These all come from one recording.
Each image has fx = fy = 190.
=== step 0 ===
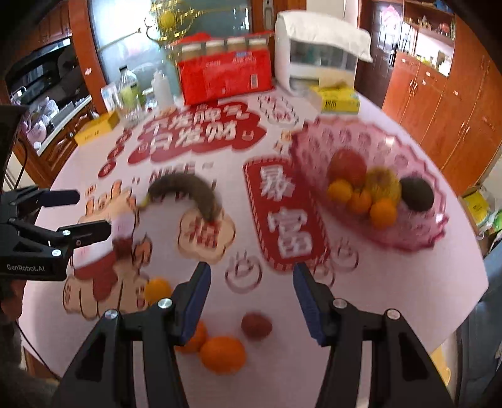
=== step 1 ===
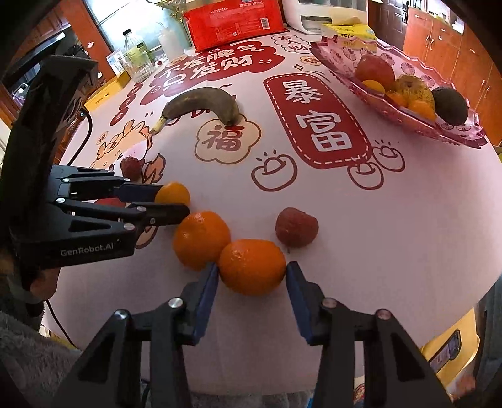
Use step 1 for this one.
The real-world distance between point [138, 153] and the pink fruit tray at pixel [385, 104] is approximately thirty-one centimetres.
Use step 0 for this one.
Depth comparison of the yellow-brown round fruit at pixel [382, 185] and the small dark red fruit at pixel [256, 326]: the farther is the yellow-brown round fruit.
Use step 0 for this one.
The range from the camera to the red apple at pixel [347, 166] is twenty-four centimetres.
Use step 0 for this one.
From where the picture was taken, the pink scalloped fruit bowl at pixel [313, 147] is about twenty-nine centimetres away.
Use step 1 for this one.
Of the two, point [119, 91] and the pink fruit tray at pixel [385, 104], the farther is point [119, 91].
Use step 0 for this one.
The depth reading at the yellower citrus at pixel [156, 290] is eighteen centimetres.
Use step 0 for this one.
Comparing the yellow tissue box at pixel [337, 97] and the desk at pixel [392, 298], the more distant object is the yellow tissue box.
